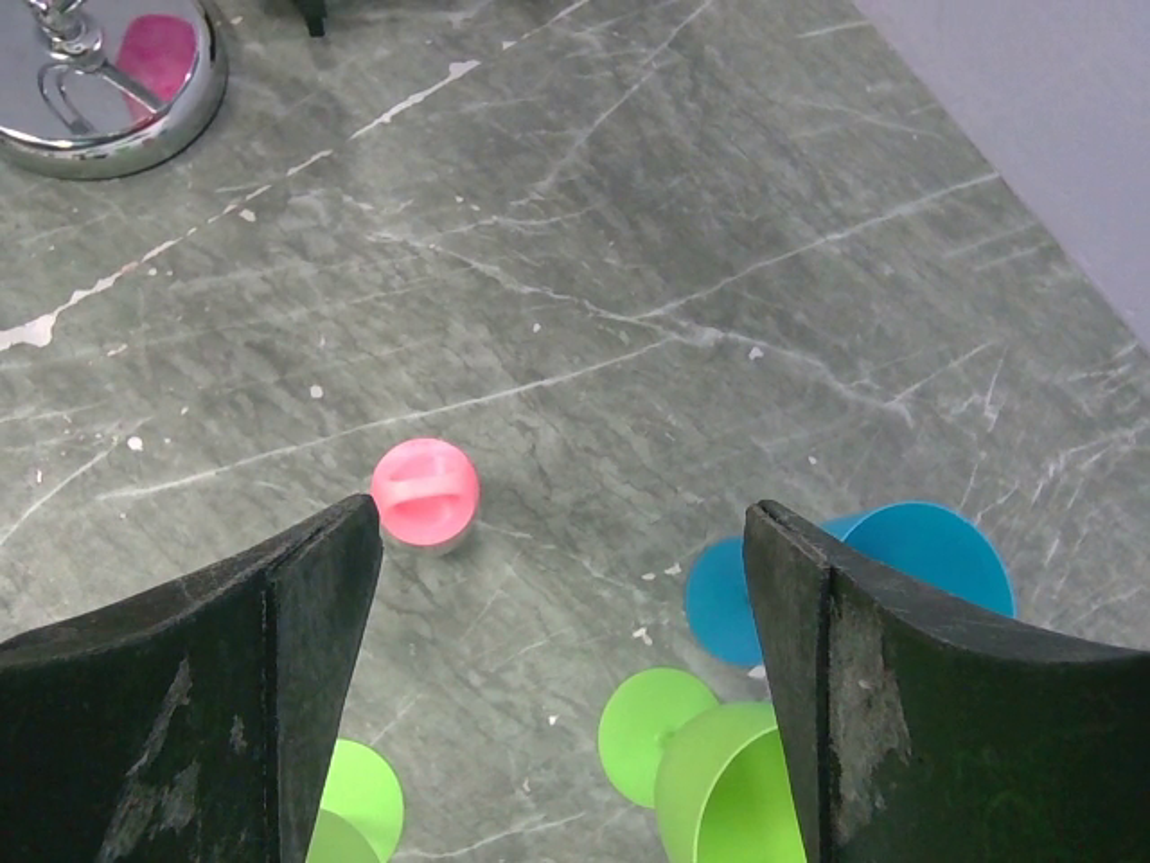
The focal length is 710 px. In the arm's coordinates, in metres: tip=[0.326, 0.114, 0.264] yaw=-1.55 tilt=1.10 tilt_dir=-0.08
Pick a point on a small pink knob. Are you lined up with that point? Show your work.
Small pink knob: at (424, 484)
Going straight down, the gripper lands at: (495, 550)
Offset right in the picture ≈ -0.036 m
Offset up in the picture ≈ 0.019 m
Picture right, in the arm's axes = (cos(yaw), sin(yaw)) = (cos(-1.55), sin(-1.55)) = (0.021, -1.000)
Picture up, in the arm's axes = (-sin(yaw), cos(yaw)) = (1.000, 0.021)
Move = offset right · picture right + offset up · picture up = -0.036 · (0.021, -1.000) + 0.019 · (1.000, 0.021) = (0.018, 0.036) m
New position = tip + move = (0.326, 0.114) + (0.018, 0.036) = (0.344, 0.150) m
Length of the move = √(0.018² + 0.036²) = 0.040 m
Lined up (within 0.02 m)? 0.040 ≥ 0.02, so no
